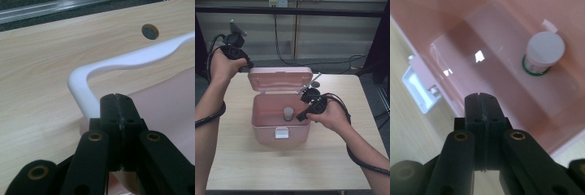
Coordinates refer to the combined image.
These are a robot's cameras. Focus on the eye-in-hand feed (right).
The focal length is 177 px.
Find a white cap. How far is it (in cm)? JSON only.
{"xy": [545, 50], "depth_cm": 20.1}
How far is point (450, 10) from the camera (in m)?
0.261
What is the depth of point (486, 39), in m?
0.276
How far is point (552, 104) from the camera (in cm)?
24.2
